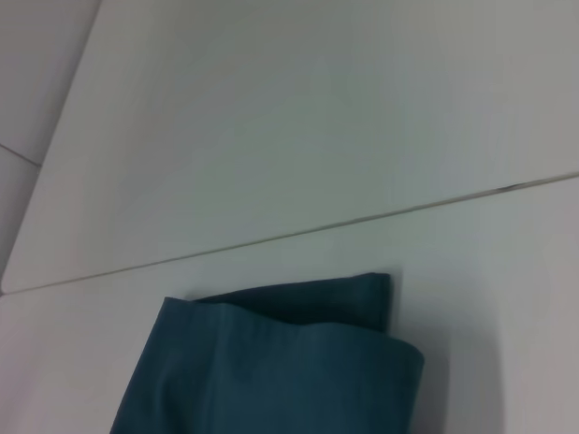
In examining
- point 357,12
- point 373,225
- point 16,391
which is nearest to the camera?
point 373,225

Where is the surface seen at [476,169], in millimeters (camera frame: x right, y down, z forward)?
(126, -32, 382)

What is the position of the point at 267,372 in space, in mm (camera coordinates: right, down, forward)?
(-15, 101, 368)

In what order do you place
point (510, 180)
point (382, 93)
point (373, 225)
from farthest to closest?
point (382, 93) → point (373, 225) → point (510, 180)

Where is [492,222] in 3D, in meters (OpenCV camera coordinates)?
(0.128, 0.003, 0.357)

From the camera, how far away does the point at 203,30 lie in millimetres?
727

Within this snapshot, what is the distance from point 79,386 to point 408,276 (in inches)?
14.04

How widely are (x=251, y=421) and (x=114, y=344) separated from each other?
0.24m

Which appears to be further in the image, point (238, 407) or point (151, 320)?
point (151, 320)

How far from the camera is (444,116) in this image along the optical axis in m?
0.42

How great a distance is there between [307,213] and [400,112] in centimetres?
11.0

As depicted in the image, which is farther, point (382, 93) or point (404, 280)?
point (382, 93)

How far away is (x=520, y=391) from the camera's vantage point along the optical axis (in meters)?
0.30

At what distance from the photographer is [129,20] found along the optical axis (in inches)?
35.56

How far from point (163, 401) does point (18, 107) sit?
0.64 meters

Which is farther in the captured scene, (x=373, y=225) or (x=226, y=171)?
(x=226, y=171)

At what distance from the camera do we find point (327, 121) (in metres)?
0.50

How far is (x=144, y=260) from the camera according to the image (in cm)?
58.2

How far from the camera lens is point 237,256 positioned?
1.625 ft

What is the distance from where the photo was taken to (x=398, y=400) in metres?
0.30

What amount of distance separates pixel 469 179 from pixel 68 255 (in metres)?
0.50

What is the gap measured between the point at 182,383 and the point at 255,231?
14.1 cm

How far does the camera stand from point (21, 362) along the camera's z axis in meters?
0.65
